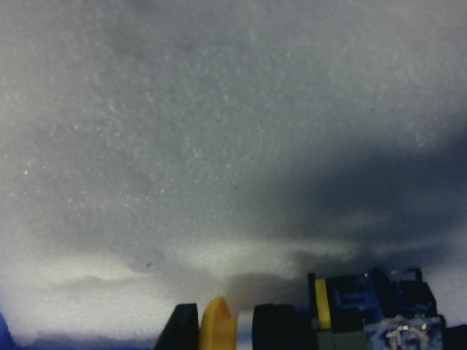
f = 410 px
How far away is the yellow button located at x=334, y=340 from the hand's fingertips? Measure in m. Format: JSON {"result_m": 0.033}
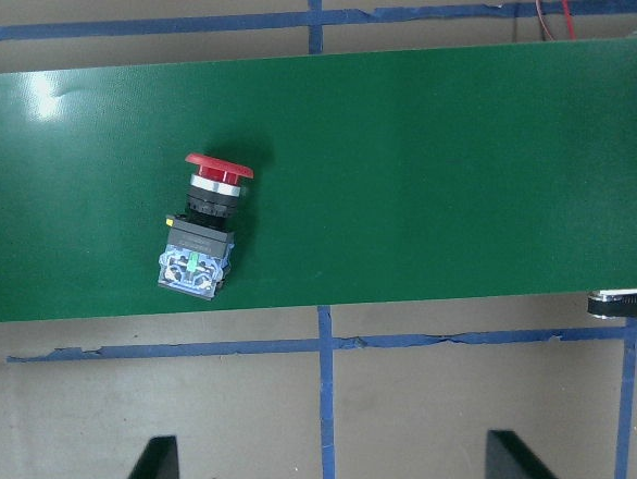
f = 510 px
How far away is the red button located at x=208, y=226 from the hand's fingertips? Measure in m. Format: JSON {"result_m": 0.165}
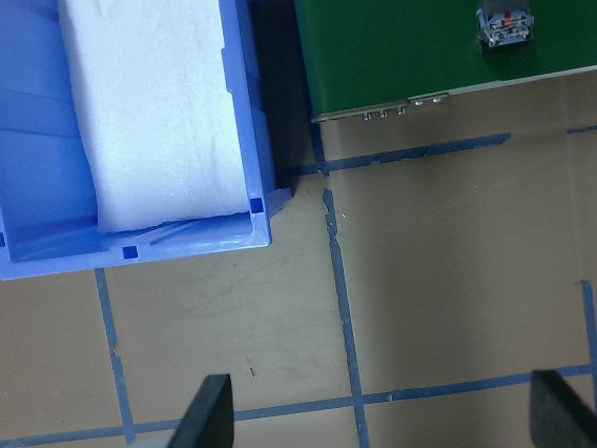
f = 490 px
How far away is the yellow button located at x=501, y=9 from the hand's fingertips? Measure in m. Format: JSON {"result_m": 0.317}
